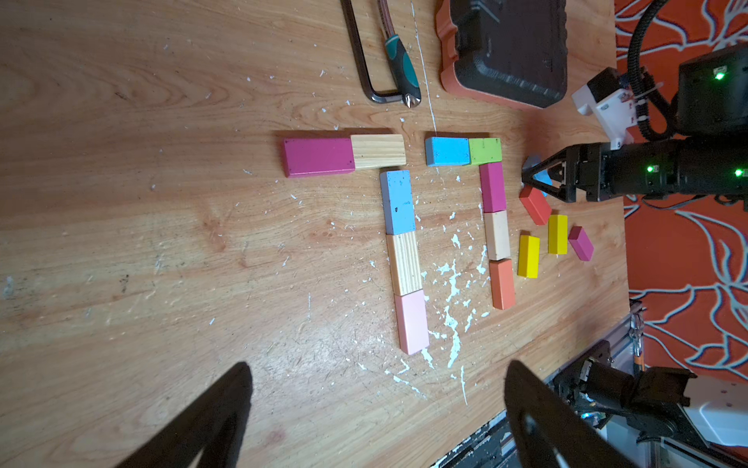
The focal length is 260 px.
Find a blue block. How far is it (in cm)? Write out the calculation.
Position in the image: (393, 179)
Edge pixels: (383, 204), (412, 200)
Size in the image = √((412 - 383)² + (204 - 200)²) = 29 px
Real size ≈ 3.2 cm
Distance from the camera = focal length × real size / size in the image = 260 × 3.2 / 29 = 28.7 cm
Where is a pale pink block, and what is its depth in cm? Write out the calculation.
Position in the image: (411, 303)
Edge pixels: (409, 293), (415, 352)
Size in the image = √((415 - 409)² + (352 - 293)²) = 59 px
Real size ≈ 6.0 cm
Distance from the camera = focal length × real size / size in the image = 260 × 6.0 / 59 = 26.4 cm
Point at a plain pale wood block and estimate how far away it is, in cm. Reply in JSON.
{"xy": [378, 150], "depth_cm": 25.6}
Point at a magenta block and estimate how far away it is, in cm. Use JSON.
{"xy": [492, 171], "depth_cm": 34.1}
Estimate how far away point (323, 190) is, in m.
0.243
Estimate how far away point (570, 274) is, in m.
0.463
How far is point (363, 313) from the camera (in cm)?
26.3
